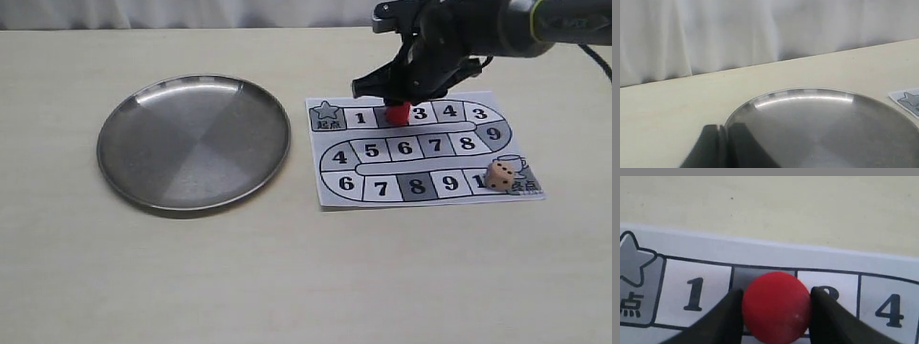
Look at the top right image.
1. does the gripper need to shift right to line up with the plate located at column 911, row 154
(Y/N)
Y.
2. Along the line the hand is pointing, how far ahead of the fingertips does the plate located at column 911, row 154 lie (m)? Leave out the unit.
0.249
